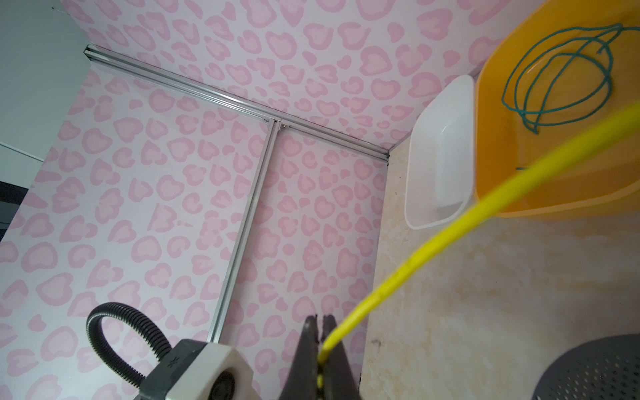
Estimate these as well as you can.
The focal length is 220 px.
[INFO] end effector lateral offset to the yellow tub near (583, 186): 28.8 cm to the right.
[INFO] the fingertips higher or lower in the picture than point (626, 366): Higher.
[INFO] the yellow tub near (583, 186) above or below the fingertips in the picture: Above.
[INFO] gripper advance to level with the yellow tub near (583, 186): 15.6 cm.
